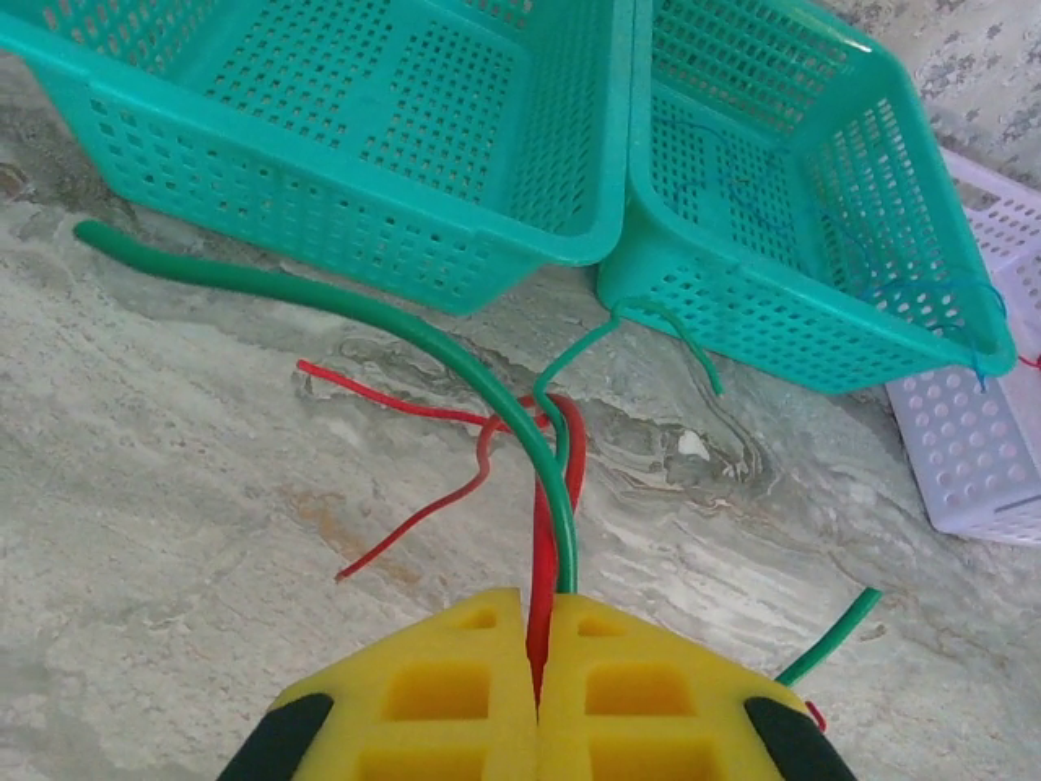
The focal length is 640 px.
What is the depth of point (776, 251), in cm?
50.7
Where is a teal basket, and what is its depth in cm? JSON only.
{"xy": [425, 150], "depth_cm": 40.5}
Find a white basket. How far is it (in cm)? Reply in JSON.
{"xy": [970, 438], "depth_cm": 40.6}
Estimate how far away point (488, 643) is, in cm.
7.5
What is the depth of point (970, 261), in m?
0.408
